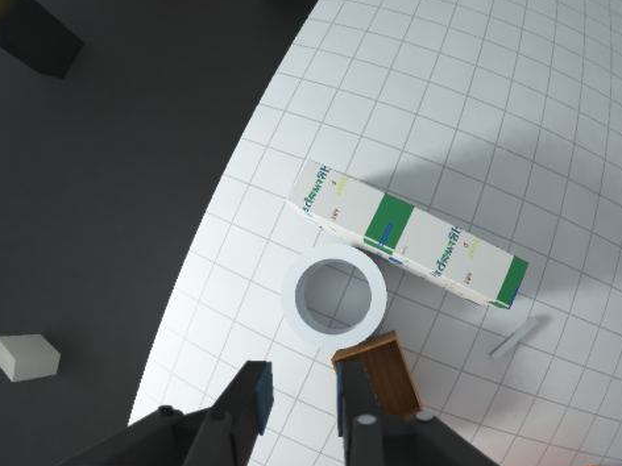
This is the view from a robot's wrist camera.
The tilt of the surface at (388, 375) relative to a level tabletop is 0 deg.
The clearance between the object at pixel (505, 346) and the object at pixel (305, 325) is 133 mm.
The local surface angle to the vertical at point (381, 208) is 90 deg.
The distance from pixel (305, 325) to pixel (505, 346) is 222 mm.
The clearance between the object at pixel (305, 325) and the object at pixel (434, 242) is 6 mm.
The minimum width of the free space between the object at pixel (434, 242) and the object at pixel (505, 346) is 56 mm.
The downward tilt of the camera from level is 76 deg.
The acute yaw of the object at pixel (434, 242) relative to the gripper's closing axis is 28 deg.
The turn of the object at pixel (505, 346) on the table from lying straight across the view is 36 deg.
